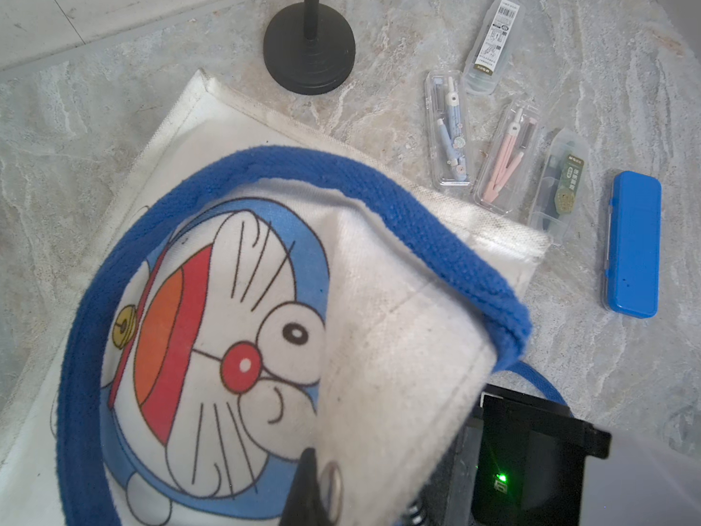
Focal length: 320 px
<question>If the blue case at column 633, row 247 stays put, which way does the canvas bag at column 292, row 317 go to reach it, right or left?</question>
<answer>Right.</answer>
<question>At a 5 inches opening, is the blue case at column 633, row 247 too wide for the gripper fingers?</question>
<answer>Nope.</answer>
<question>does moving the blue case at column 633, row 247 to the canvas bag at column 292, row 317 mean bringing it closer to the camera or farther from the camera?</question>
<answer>Closer.</answer>
